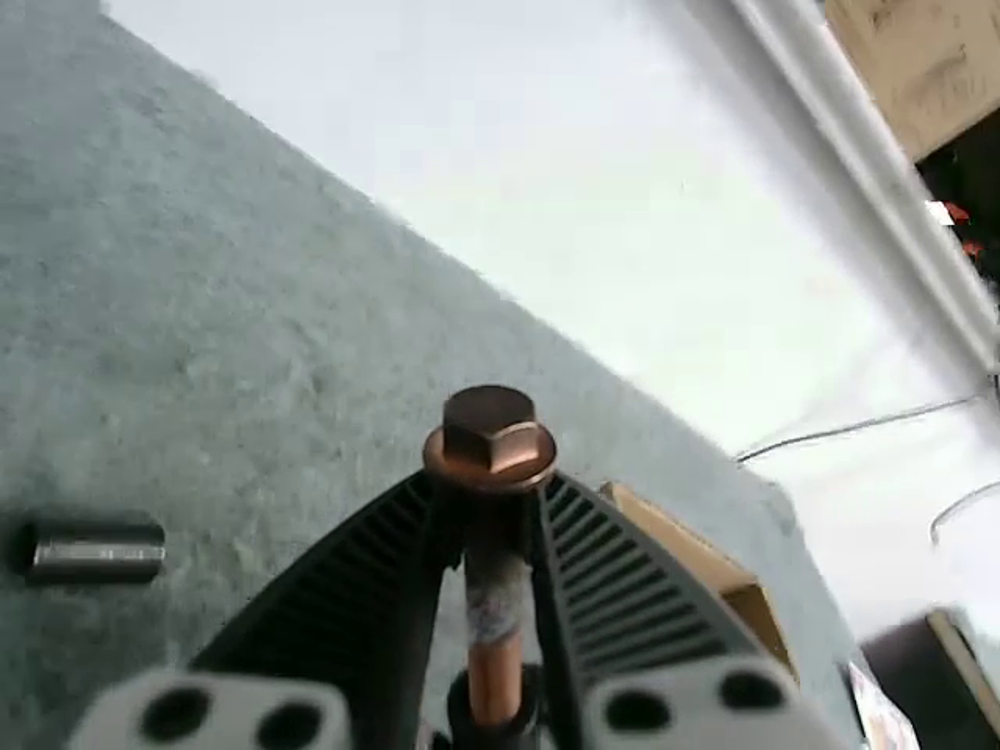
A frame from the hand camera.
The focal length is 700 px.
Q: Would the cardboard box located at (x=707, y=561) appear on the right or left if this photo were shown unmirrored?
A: right
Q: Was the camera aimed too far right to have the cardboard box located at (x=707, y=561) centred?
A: no
